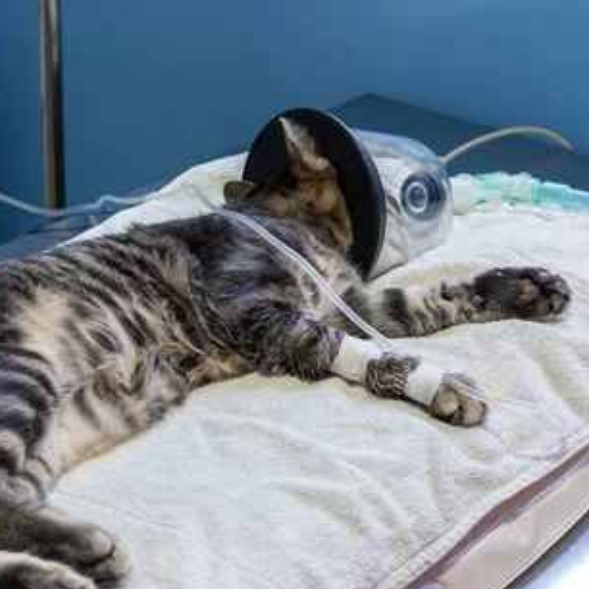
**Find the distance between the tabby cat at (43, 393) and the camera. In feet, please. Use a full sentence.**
The tabby cat at (43, 393) appears at a camera distance of 4.7 feet.

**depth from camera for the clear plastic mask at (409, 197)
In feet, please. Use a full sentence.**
The clear plastic mask at (409, 197) appears at a camera distance of 5.3 feet.

